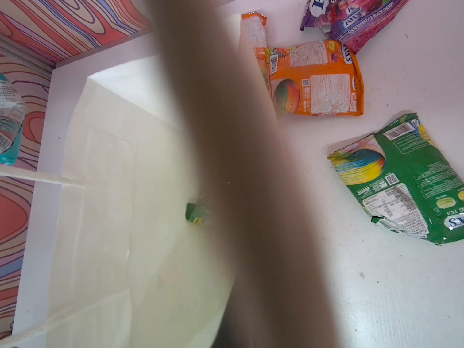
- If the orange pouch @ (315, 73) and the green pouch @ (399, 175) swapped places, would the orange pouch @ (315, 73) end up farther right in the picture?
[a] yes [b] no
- a
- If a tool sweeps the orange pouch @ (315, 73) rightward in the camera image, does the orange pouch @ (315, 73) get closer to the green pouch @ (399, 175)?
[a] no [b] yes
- b
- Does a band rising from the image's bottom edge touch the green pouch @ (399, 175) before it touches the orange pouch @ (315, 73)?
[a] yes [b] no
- a
